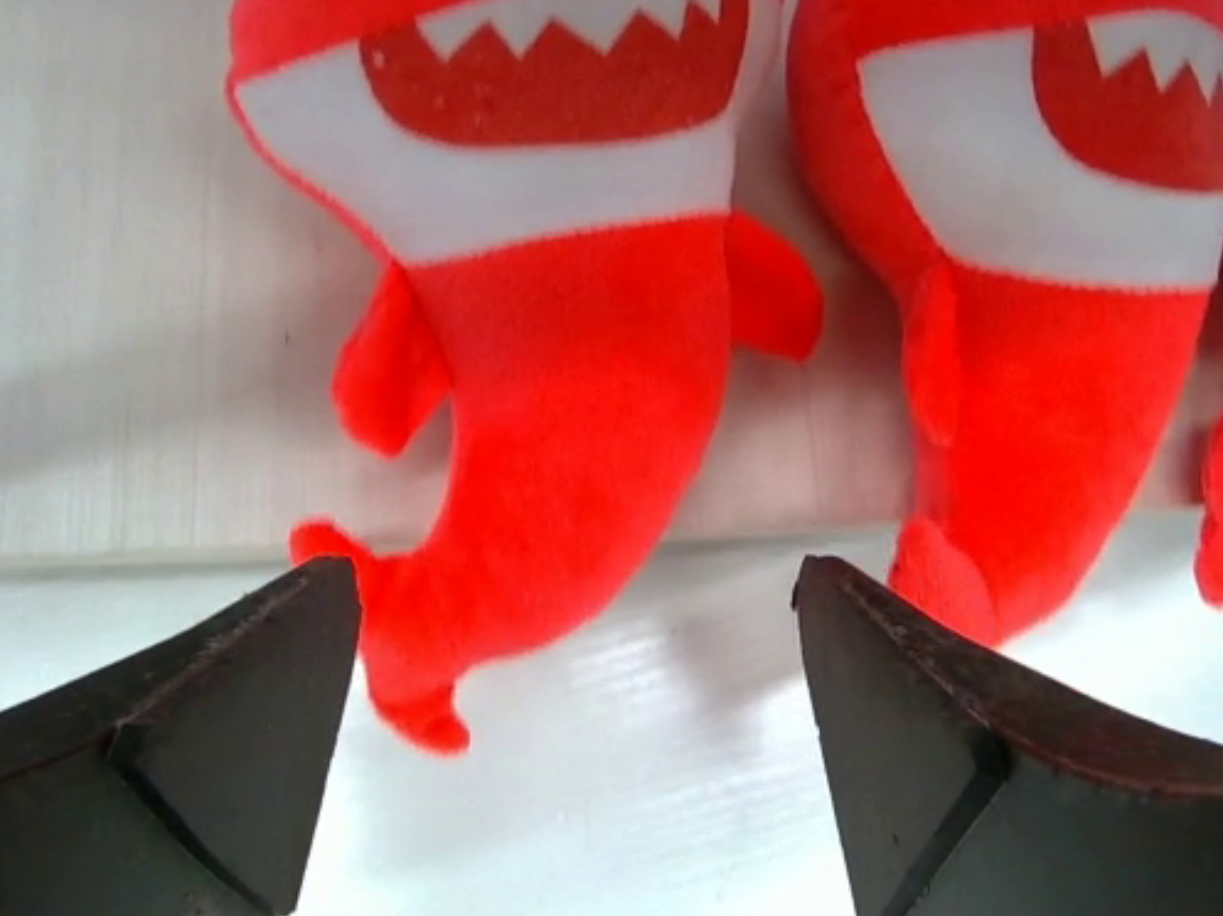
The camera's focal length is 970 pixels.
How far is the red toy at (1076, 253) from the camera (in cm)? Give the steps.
True size ≈ 8.3 cm
Edges: (860, 253), (1219, 253)
Size in the image = 1219 - 860 = 359 px
Depth = focal length · true size / size in the image = 970 · 8.3 / 359 = 22.4 cm
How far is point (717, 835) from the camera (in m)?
0.306
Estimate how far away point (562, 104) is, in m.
0.195
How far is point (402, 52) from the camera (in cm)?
19.0
